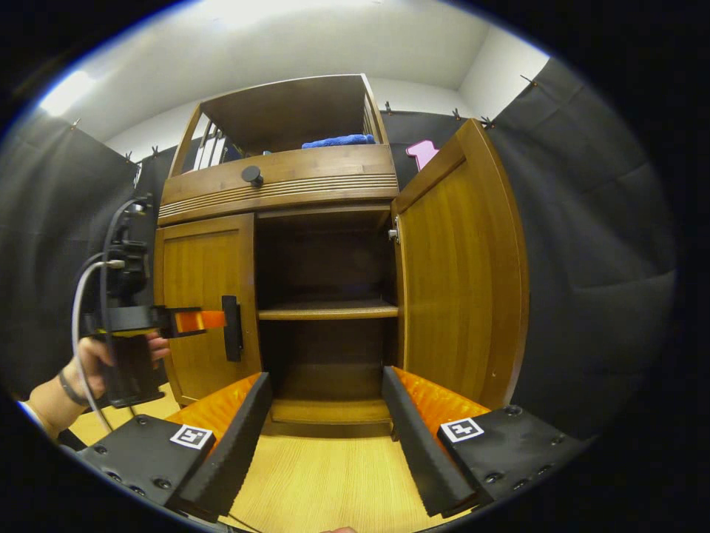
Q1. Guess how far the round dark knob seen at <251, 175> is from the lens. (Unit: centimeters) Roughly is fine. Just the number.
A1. 42

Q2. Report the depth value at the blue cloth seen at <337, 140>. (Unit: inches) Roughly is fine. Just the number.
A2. 20

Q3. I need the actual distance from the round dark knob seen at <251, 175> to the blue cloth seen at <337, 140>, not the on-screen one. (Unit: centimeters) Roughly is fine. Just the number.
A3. 24

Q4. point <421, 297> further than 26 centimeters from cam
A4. Yes

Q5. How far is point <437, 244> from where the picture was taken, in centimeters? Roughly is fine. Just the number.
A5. 30

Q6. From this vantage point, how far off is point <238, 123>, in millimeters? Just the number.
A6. 726

